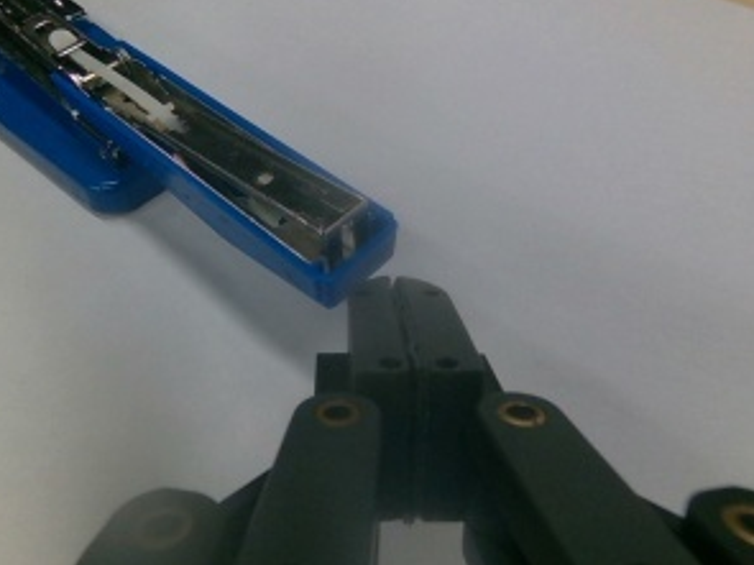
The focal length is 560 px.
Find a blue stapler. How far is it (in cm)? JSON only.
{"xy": [136, 136], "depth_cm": 14.7}
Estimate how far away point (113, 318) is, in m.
0.150
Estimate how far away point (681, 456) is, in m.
0.127
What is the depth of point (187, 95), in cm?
15.2
